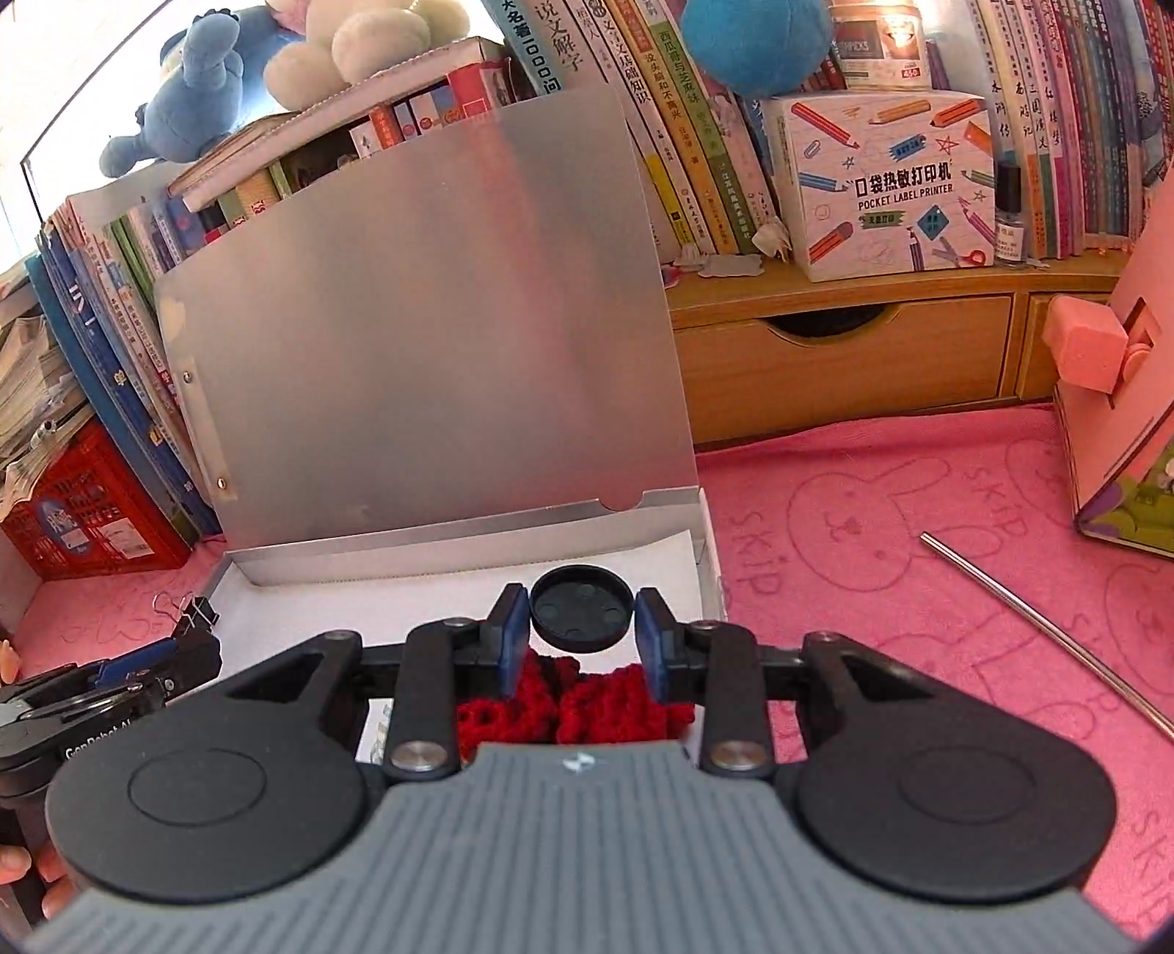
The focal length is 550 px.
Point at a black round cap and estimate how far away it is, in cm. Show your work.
Pixel: (581, 607)
Edge pixels: (582, 564), (582, 654)
Apparent span = 654 - 564 = 90 px
True span ≈ 2.2 cm
Distance from the camera = focal length · true span / apparent span = 550 · 2.2 / 90 = 13.4 cm
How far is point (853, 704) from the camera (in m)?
0.064
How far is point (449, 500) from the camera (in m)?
0.288
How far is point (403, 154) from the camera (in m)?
0.221
